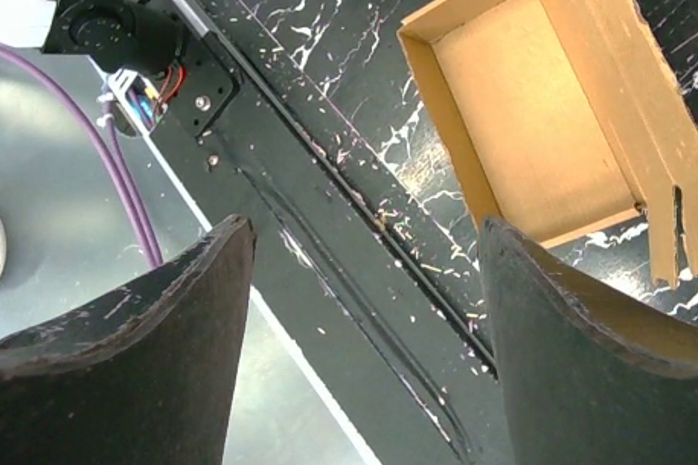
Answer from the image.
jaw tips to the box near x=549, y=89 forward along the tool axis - 23 centimetres
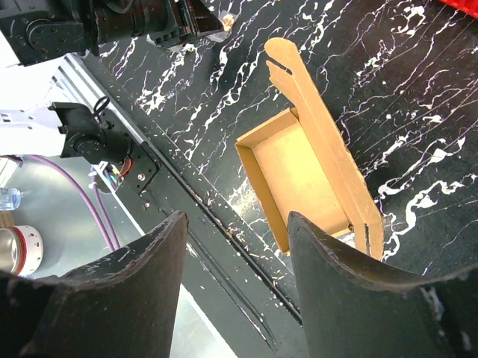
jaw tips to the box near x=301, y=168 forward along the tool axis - 22 centimetres
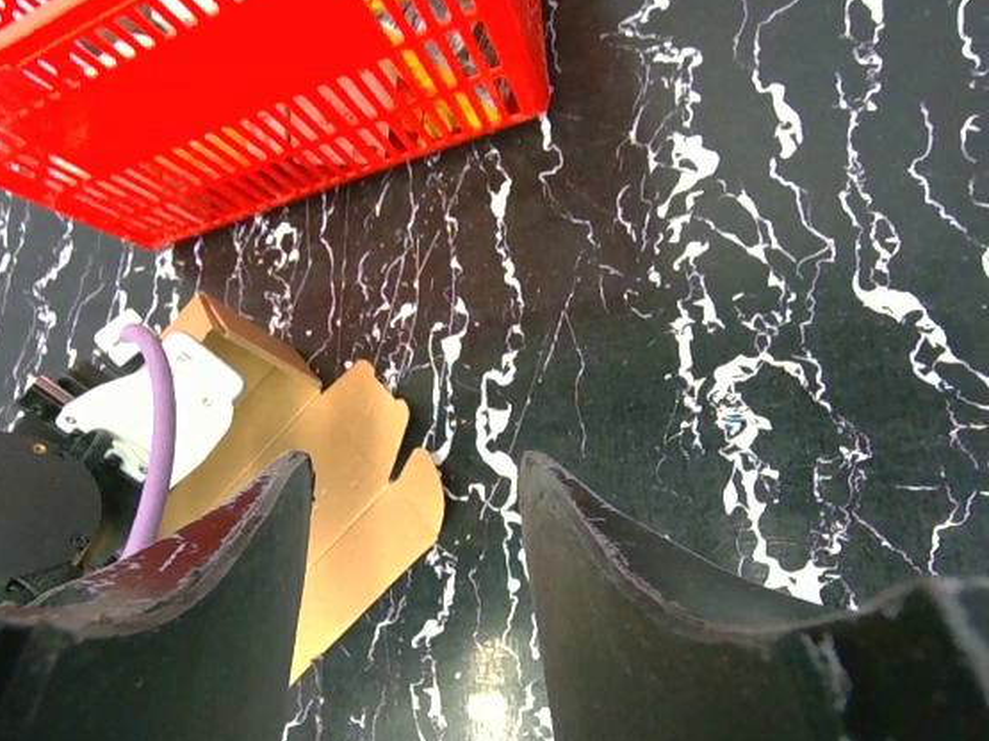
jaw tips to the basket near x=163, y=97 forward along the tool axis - 33 centimetres
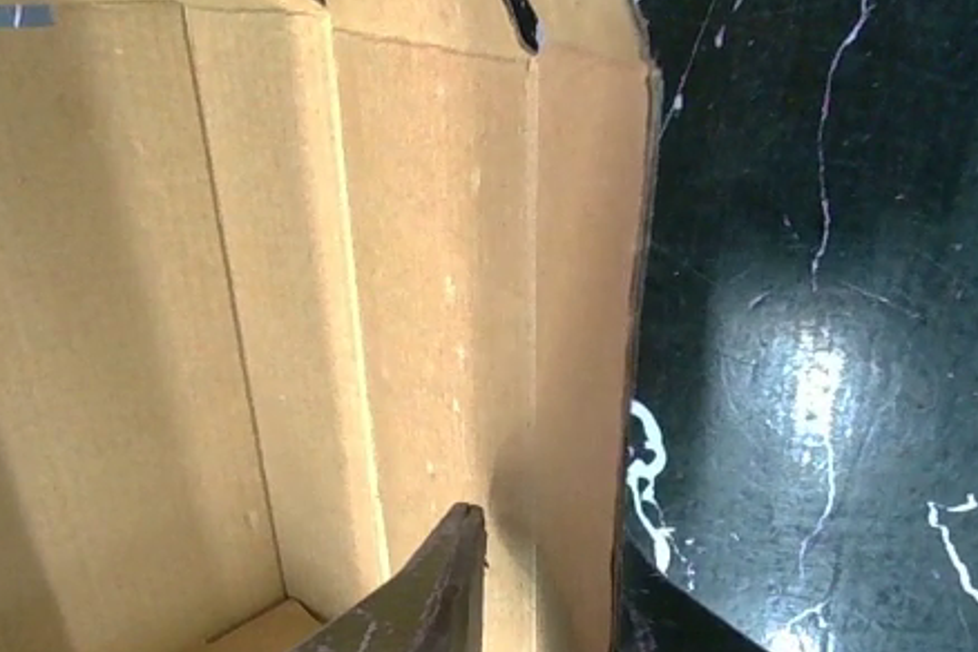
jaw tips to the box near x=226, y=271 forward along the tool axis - 10 centimetres
